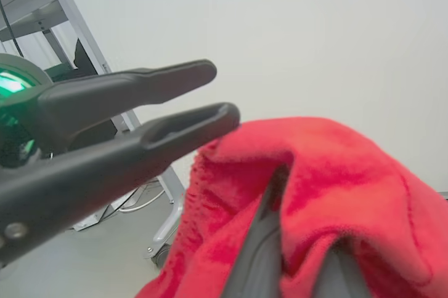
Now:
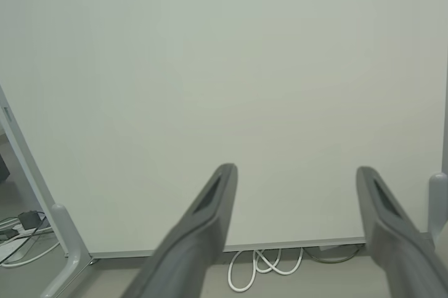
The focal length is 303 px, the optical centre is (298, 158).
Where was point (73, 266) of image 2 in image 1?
[178, 212]
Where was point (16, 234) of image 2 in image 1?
hidden
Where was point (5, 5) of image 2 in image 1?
out of view
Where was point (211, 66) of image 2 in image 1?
out of view
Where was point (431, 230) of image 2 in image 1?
out of view
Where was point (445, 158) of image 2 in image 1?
out of view
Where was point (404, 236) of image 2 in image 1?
on the gripper
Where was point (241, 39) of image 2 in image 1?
out of view
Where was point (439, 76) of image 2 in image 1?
out of view
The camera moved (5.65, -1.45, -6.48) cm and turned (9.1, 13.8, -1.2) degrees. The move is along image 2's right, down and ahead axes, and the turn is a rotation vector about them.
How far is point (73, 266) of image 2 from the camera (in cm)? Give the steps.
Match in image 1: (178, 212)
Lens distortion: too large to triangulate
Depth ≈ 78.2 cm
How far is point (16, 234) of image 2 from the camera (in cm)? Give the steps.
Match in image 1: hidden, so can't triangulate
Depth ≈ 106.7 cm
